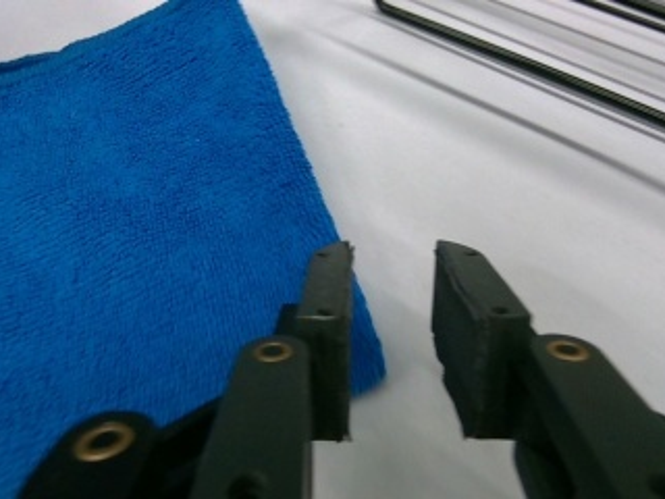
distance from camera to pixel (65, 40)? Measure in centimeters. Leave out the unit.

20

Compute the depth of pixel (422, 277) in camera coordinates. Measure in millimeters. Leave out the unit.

135

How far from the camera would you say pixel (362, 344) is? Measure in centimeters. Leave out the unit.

12

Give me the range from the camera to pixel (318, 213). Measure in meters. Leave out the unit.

0.14

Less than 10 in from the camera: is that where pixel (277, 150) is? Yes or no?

yes

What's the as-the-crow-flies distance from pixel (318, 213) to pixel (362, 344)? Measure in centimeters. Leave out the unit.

4

